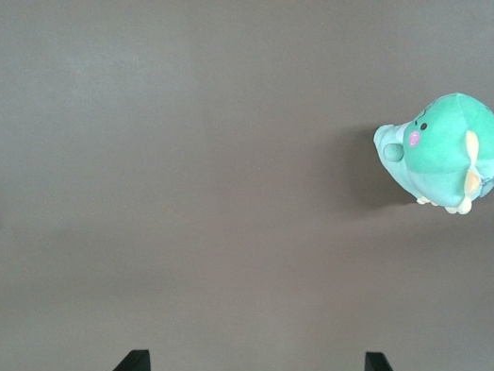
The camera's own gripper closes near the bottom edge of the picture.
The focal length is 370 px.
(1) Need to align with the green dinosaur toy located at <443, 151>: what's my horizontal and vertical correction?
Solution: right by 18.0 cm, up by 11.4 cm
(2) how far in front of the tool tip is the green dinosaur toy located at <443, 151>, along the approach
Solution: approx. 23.2 cm
